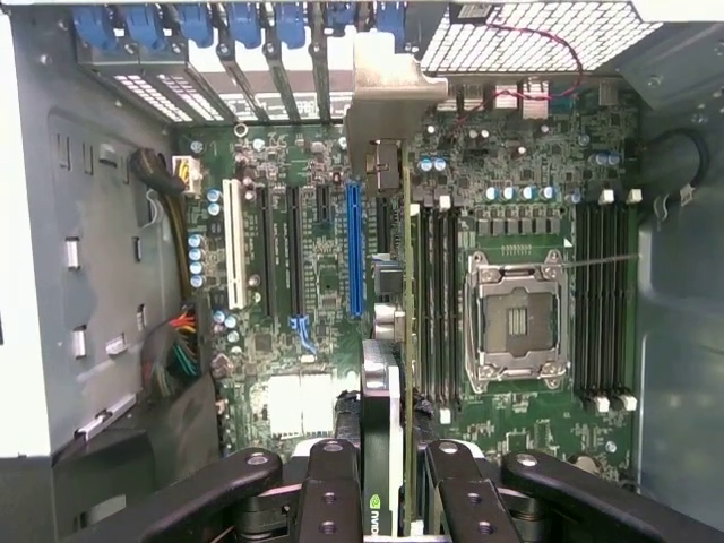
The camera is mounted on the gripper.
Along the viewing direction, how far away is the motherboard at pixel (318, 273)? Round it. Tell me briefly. Maybe 31 centimeters.
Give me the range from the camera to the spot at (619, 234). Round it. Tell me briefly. Depth: 32 centimeters.
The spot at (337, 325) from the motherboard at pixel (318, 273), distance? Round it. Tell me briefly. About 4 centimeters.
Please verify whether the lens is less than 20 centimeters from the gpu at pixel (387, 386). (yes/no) Yes
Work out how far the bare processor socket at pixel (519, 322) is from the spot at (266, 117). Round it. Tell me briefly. Best guess: 23 centimeters.
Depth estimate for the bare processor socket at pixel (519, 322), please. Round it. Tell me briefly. About 32 centimeters from the camera.
